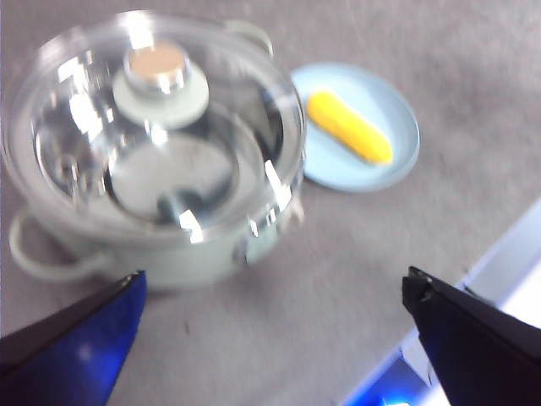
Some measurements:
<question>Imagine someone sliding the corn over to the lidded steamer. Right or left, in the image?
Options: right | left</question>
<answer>left</answer>
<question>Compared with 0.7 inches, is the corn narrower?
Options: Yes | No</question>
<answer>No</answer>
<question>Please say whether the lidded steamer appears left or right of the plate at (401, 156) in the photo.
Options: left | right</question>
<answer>left</answer>
